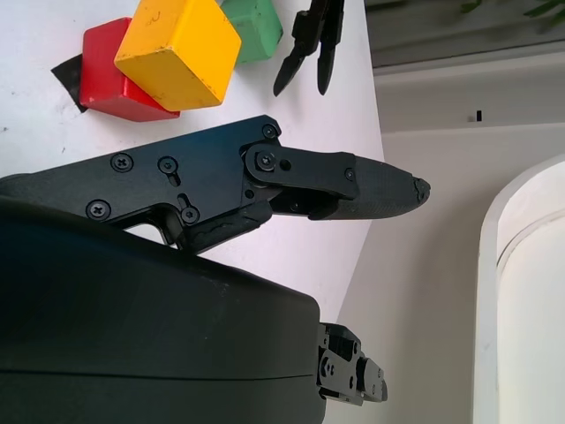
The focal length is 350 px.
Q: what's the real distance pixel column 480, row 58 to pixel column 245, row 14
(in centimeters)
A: The vector from pixel column 480, row 58 to pixel column 245, row 14 has a length of 246.4 centimeters.
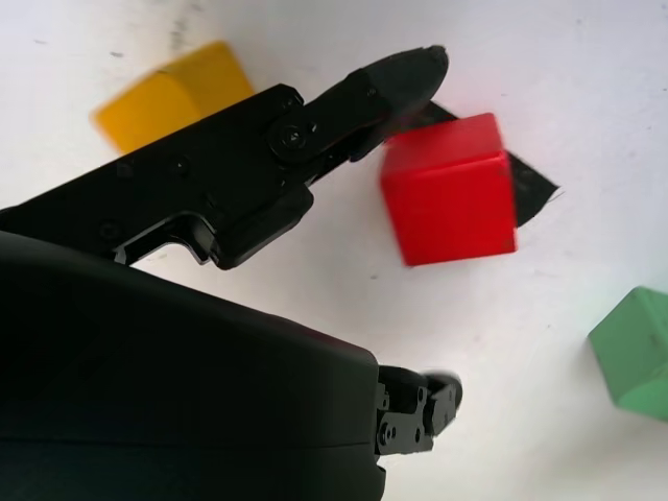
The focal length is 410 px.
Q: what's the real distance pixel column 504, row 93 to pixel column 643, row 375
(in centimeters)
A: The vector from pixel column 504, row 93 to pixel column 643, row 375 has a length of 15.7 centimeters.
